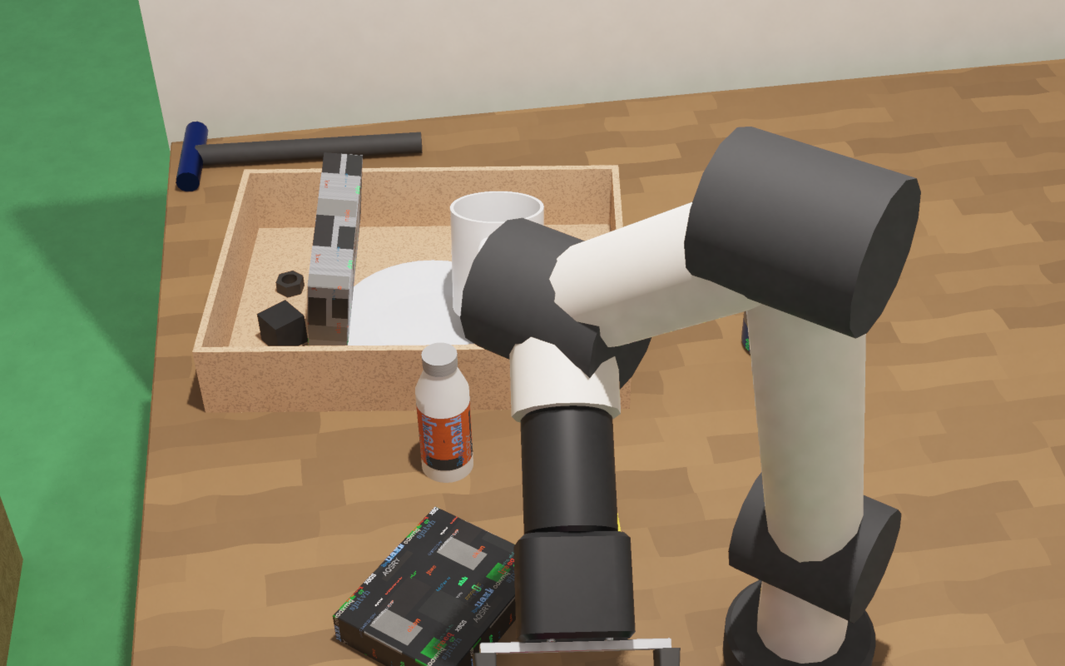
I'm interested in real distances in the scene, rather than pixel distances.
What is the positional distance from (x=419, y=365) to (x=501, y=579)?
0.247m

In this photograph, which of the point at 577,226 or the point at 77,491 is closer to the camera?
the point at 577,226

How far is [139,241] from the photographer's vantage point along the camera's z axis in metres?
2.765

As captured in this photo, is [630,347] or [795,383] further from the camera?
[630,347]

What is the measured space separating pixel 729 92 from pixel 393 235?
0.494 m

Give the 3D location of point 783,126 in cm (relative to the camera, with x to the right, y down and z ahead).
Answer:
(30.1, -24.8, 173.5)

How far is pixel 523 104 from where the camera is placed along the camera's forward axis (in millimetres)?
1827

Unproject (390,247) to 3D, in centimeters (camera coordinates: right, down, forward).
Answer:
(-15.3, -9.2, 155.4)

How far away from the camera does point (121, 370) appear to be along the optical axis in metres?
2.475

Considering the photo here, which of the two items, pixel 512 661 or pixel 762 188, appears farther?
pixel 512 661

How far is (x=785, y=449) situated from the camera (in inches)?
35.19

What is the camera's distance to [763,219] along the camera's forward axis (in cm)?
73.3

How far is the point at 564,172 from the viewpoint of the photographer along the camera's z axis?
1538 mm

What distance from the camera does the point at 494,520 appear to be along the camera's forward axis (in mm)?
1251

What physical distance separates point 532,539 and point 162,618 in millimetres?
461

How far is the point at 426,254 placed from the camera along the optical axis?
5.065 feet

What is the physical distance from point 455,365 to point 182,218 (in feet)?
1.732

